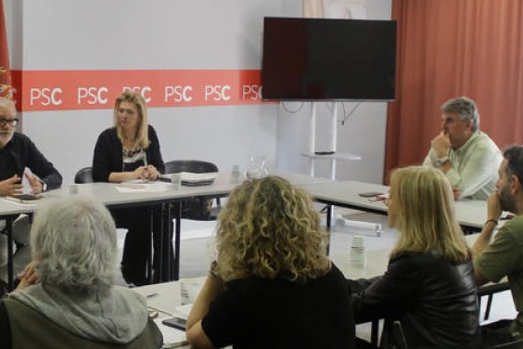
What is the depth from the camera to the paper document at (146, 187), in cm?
573.8
